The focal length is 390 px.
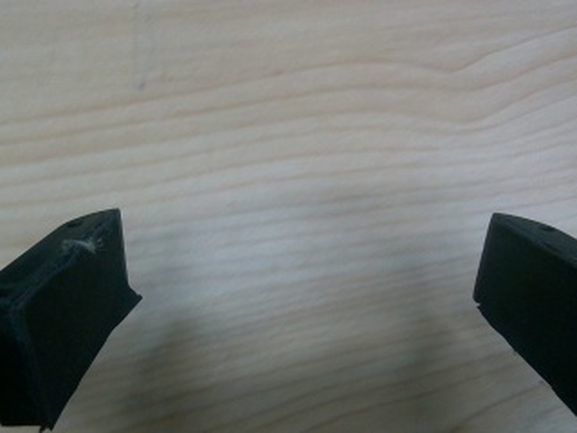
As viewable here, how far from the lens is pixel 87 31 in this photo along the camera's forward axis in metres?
0.18

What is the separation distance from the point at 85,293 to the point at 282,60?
12.3 centimetres

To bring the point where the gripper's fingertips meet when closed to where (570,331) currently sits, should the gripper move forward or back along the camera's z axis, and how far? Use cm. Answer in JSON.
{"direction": "back", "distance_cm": 4.1}

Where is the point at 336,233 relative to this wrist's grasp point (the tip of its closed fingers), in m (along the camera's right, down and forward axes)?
(0.012, -0.002, 0.011)

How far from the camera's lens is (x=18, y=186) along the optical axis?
5.43 inches

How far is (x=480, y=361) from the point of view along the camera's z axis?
4.14 inches

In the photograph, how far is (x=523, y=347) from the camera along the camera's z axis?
8.4cm

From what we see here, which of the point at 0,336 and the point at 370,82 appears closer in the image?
the point at 0,336

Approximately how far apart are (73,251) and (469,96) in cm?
14.1

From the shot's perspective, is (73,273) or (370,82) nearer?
(73,273)

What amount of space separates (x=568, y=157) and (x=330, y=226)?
0.08m

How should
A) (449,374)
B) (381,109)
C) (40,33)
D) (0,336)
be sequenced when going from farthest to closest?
1. (40,33)
2. (381,109)
3. (449,374)
4. (0,336)

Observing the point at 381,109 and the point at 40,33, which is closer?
the point at 381,109

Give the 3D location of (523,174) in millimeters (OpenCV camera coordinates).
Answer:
(77, -14, 132)

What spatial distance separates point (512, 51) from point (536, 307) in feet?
0.39

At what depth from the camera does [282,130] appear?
14.4cm

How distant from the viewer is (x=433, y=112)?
145 mm

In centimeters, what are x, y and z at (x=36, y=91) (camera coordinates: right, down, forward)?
(-10.8, -5.4, 16.1)

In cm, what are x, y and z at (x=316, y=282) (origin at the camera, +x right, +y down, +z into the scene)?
(0.8, 2.0, 11.8)

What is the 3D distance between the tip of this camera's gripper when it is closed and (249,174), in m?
0.04

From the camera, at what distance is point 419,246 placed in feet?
0.40

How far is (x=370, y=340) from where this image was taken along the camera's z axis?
10.9cm

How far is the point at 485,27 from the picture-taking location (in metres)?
0.17

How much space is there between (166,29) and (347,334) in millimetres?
150

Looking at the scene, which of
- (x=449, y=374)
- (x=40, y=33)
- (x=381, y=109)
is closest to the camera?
(x=449, y=374)

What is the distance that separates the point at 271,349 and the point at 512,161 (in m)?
0.10

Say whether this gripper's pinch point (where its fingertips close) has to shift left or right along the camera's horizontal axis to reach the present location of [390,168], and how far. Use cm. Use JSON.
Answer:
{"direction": "right", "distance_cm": 3.2}
